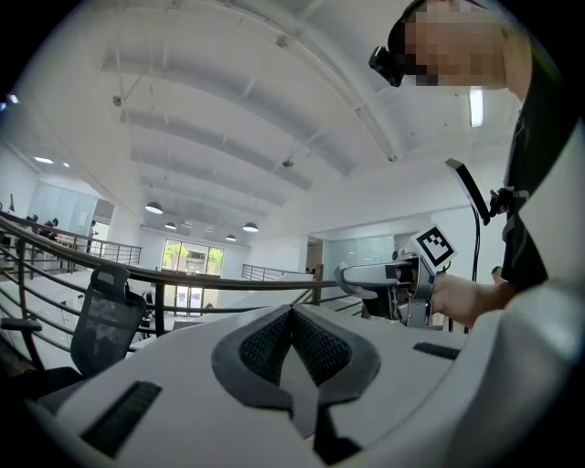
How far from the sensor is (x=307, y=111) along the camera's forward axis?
195.5 cm

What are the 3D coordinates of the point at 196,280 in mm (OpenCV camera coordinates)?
(-592, 274, 750)

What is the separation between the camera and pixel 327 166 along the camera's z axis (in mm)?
3397

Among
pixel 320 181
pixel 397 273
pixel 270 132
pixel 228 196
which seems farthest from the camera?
pixel 228 196

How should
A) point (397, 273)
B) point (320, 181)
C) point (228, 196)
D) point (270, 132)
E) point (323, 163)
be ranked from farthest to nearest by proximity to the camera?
point (228, 196) > point (320, 181) > point (323, 163) > point (270, 132) > point (397, 273)

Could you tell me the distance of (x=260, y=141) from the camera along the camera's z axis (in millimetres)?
2805

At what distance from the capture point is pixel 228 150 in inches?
115.60

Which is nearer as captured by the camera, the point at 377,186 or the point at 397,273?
the point at 397,273

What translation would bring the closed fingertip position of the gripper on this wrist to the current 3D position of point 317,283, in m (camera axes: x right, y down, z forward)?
(0.300, 0.516, 1.491)

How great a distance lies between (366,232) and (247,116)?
473.5 cm

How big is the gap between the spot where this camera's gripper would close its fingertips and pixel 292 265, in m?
4.854

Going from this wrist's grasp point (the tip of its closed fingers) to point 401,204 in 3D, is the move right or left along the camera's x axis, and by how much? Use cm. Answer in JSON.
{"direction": "right", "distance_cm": 220.0}

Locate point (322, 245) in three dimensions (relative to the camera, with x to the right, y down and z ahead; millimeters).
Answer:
(1278, 382, 5770)

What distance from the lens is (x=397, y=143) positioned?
2.009 meters

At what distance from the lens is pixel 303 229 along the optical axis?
441.2 cm

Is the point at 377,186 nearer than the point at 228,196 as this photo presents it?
Yes

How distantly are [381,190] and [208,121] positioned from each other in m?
4.038

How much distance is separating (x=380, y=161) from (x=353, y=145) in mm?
837

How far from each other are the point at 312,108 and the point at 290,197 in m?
3.411

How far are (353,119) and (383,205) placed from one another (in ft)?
5.937

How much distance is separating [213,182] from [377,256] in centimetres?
606.8

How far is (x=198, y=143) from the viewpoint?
2.520m

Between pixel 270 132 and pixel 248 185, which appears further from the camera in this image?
pixel 248 185

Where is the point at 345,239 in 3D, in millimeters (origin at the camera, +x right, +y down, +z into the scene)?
(2138, 105, 5380)

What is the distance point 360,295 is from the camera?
7.34 inches

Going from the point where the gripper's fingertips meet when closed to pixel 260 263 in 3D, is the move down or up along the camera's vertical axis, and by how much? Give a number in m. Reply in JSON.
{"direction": "down", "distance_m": 1.215}

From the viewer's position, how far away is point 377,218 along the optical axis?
272.2 centimetres
